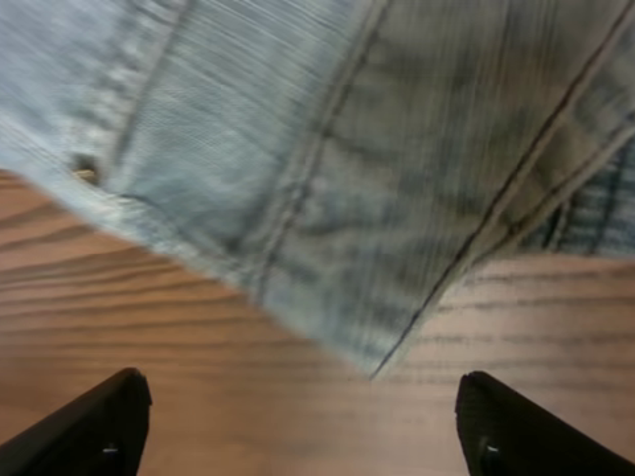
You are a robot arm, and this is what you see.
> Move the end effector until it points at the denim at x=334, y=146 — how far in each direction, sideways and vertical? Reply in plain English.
Aligning the claw with the denim at x=334, y=146 in the tool frame takes 0.9cm to the right and 4.5cm up.
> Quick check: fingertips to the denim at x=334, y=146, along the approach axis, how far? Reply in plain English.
In the pointing direction, the distance still to close between the jaws and the denim at x=334, y=146 is 4.6cm.
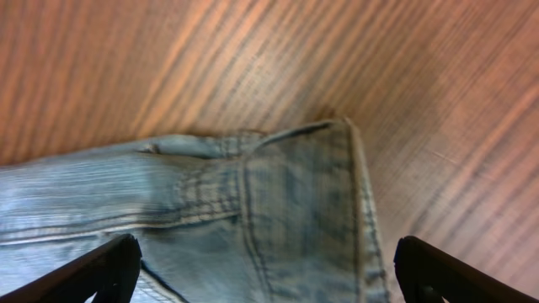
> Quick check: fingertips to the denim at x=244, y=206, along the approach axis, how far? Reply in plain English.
In the pointing direction, the distance still to close between the jaws and the denim at x=244, y=206 is 5.2cm.
